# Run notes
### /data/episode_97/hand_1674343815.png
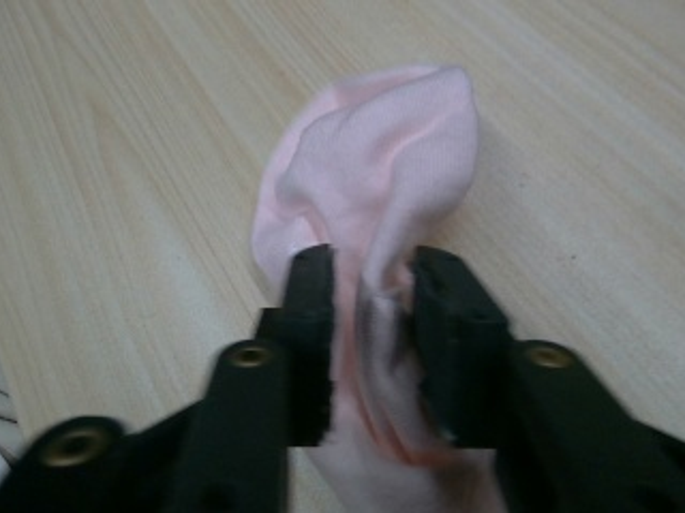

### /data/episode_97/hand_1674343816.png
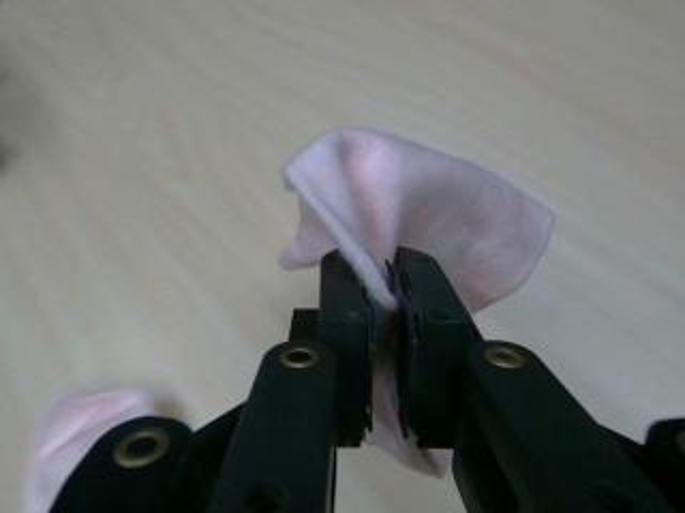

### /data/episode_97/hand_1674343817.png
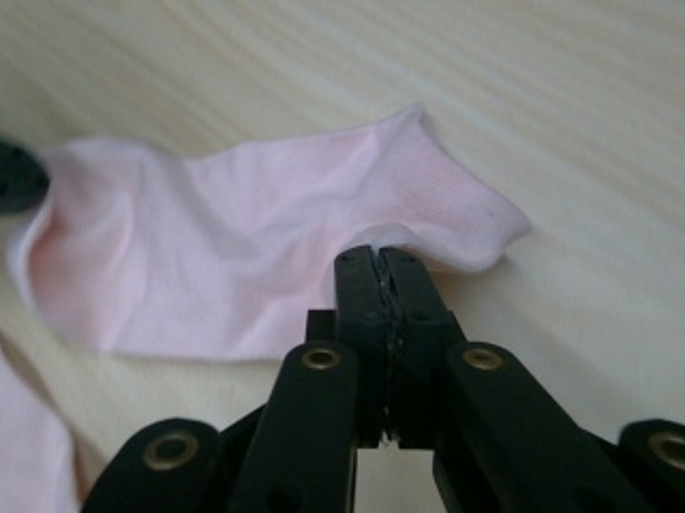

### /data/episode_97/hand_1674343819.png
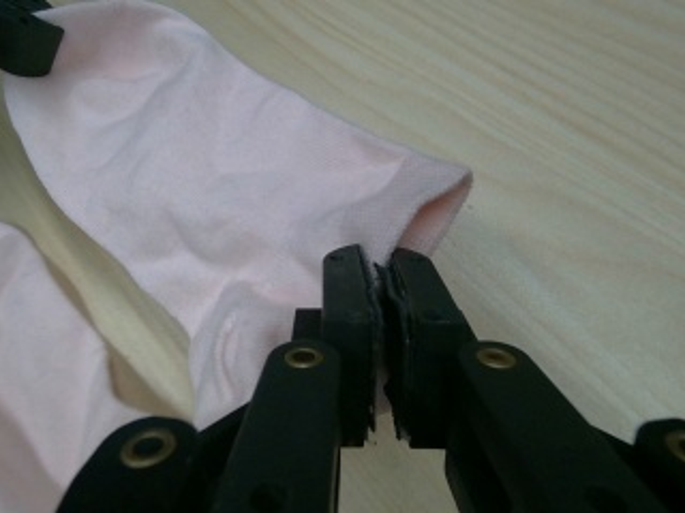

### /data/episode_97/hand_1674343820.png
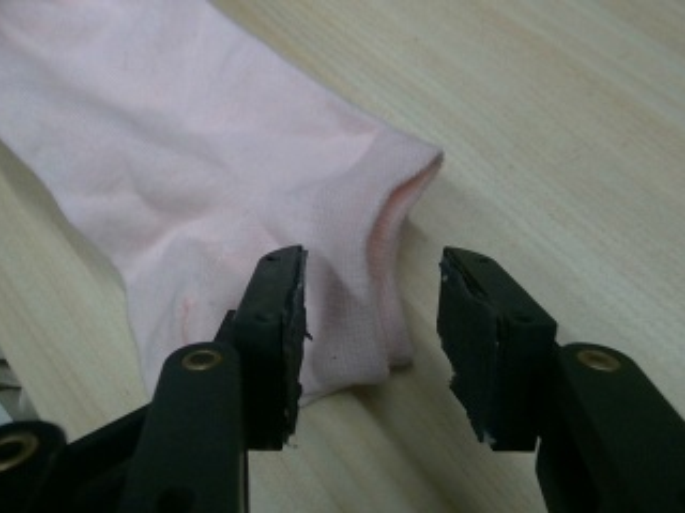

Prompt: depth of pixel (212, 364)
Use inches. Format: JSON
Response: {"answer_in": 2.6}

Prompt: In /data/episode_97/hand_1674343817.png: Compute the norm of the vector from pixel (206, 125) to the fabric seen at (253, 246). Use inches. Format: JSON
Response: {"answer_in": 2.4}

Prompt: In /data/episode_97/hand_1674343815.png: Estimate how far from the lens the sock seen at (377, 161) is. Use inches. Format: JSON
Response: {"answer_in": 4.5}

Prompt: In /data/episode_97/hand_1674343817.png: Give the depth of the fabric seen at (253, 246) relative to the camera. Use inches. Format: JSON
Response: {"answer_in": 5.8}

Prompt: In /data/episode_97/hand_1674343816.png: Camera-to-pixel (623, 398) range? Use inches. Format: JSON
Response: {"answer_in": 7.2}

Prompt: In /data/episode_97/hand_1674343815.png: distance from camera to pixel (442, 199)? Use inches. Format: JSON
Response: {"answer_in": 4.1}

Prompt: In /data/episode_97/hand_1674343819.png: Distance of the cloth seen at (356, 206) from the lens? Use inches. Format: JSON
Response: {"answer_in": 4.2}

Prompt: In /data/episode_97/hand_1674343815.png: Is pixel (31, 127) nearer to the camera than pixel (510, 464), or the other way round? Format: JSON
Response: {"answer": "pixel (510, 464)"}

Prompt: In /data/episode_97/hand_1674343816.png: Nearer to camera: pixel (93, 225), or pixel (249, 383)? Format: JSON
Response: {"answer": "pixel (249, 383)"}

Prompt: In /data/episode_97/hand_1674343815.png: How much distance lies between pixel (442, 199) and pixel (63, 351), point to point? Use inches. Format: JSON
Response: {"answer_in": 5.1}

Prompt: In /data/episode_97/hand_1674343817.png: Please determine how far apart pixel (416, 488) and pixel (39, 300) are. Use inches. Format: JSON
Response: {"answer_in": 5.4}

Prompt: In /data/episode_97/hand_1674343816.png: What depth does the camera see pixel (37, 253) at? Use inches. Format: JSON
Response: {"answer_in": 10.2}

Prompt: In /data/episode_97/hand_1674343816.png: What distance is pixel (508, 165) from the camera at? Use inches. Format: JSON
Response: {"answer_in": 9.3}

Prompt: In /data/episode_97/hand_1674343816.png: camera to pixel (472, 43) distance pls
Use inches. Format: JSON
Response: {"answer_in": 10.9}

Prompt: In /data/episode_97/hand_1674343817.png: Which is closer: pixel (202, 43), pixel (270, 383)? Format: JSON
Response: {"answer": "pixel (270, 383)"}

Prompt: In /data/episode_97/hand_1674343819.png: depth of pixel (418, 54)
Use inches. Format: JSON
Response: {"answer_in": 7.5}

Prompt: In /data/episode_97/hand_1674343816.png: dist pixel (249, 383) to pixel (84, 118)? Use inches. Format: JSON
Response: {"answer_in": 8.6}

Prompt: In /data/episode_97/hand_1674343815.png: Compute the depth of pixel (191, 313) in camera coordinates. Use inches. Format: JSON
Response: {"answer_in": 5.7}

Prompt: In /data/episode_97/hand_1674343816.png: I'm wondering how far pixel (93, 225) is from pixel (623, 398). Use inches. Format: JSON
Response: {"answer_in": 10.8}

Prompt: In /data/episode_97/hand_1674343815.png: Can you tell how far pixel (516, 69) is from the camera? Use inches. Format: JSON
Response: {"answer_in": 6.0}

